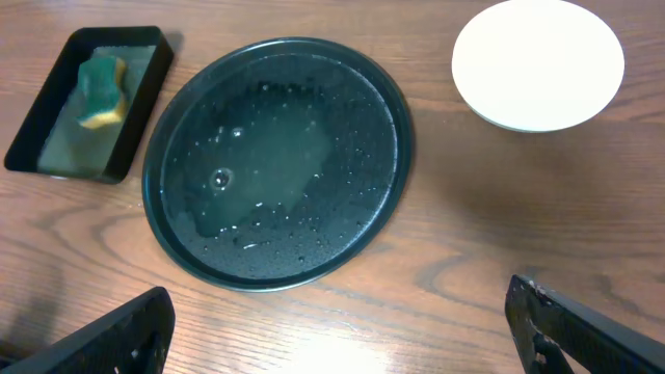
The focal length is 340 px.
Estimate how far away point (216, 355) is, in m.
0.38
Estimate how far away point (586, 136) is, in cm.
38.3
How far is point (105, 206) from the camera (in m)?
0.48
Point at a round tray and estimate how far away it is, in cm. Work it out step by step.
Position in the image: (277, 156)
Edge pixels: (177, 263), (376, 64)
Apparent size = √((376 - 177)² + (263 - 64)²) = 281 px
Physical size ≈ 35.9 cm
Depth = focal length · physical size / apparent size = 340 · 35.9 / 281 = 43.4 cm
